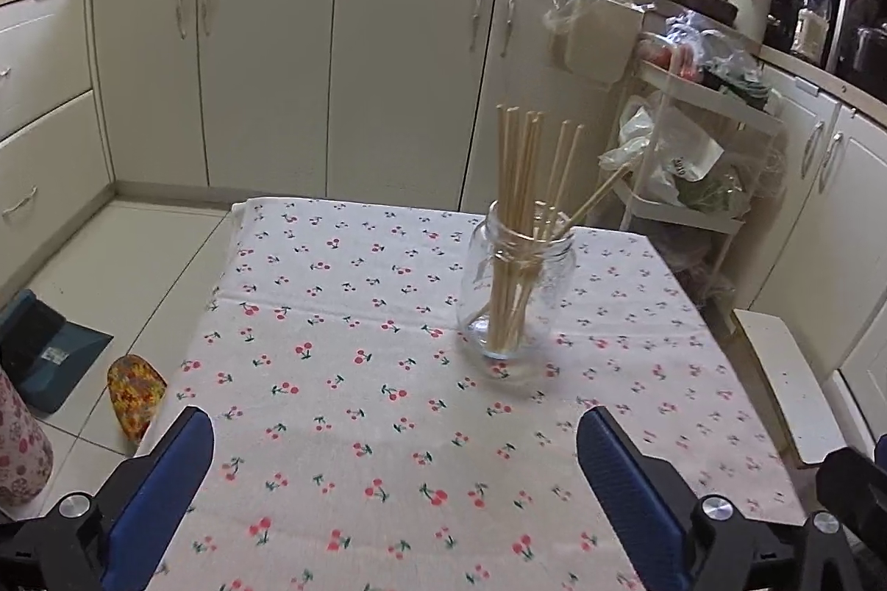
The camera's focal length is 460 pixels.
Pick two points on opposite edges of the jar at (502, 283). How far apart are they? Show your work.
True size ≈ 8.1 cm
Endpoints: (465, 269), (558, 305)
Size in the image = √((558 − 465)² + (305 − 269)²) = 100 px
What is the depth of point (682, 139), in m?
0.787
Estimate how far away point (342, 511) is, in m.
0.252
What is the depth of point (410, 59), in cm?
99.3
